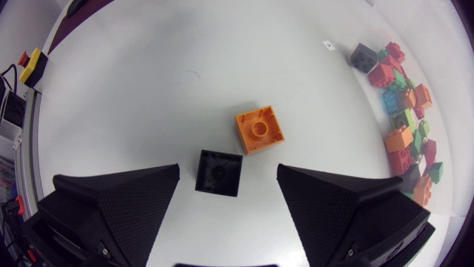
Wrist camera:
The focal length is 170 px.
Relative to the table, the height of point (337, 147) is 0.0 centimetres.
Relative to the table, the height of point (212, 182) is 1.8 centimetres.
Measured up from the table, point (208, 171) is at 1.7 centimetres.
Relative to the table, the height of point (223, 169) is 2.1 centimetres.
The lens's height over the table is 14.7 centimetres.
